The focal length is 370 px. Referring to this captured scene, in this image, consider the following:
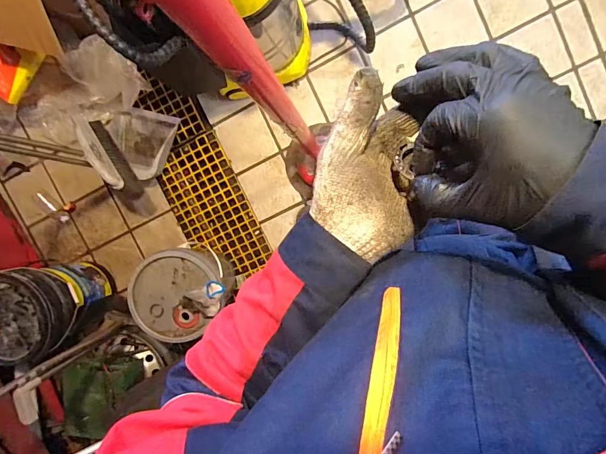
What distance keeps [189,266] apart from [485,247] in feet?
3.213

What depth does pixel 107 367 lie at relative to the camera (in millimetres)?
1332

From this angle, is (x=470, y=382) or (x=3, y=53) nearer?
(x=470, y=382)

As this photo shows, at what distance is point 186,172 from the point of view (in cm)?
157.2

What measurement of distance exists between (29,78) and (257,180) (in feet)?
2.905

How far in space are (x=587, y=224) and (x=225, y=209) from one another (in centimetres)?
144.9

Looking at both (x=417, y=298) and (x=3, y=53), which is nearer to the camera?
(x=417, y=298)

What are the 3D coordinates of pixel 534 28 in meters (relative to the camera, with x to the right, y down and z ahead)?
(0.830, -0.705, 1.405)

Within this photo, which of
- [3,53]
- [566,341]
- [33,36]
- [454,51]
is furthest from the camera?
[3,53]

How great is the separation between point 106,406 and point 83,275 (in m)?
0.516

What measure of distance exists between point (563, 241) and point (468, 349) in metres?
0.093

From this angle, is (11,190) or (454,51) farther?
(11,190)

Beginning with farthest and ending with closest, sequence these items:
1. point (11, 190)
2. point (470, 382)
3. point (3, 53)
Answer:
1. point (11, 190)
2. point (3, 53)
3. point (470, 382)

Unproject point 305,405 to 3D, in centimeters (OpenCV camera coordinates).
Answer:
(0.1, 10.6, 21.3)

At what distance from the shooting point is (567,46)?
4.593 ft

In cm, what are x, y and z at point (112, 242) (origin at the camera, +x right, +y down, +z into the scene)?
(-83.1, 7.3, 162.4)

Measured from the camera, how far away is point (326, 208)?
1.022 ft

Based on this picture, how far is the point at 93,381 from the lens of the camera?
1.376 m

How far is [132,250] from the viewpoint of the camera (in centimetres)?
159.9

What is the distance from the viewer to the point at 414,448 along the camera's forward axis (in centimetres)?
19.2

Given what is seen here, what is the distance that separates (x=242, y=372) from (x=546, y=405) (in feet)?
0.799

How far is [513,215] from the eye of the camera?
241mm

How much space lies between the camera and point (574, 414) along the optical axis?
0.178 metres
